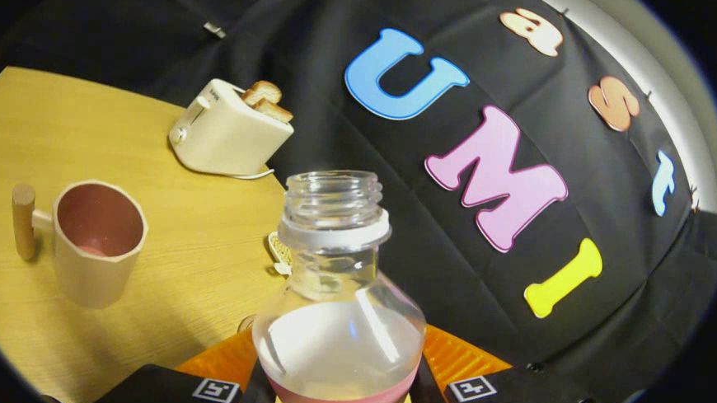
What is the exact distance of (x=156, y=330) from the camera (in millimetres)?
177

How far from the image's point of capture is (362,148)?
73.0 centimetres

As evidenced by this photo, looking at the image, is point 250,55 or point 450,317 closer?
point 450,317

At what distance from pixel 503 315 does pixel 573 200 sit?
1.418 feet

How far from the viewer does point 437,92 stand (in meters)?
0.682

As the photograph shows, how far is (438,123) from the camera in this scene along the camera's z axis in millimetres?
684

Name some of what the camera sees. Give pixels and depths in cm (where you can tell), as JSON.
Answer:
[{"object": "wooden worktop", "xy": [58, 132]}, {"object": "toaster", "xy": [227, 136], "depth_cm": 41.3}, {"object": "pale wall", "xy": [644, 25]}]

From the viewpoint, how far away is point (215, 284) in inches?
11.64

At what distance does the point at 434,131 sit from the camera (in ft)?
2.253

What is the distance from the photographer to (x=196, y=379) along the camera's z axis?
0.202ft

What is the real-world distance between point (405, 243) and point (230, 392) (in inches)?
26.36

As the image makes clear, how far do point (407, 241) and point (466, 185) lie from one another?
0.233 meters

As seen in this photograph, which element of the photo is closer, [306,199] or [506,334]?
[306,199]

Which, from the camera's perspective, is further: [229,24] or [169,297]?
[229,24]

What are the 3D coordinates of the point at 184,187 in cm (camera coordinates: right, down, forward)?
(-30.4, -3.0, 40.3)

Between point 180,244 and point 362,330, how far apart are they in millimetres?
327

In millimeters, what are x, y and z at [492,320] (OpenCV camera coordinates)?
(397, 392, 648)

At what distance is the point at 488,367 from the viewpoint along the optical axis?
3.07 inches
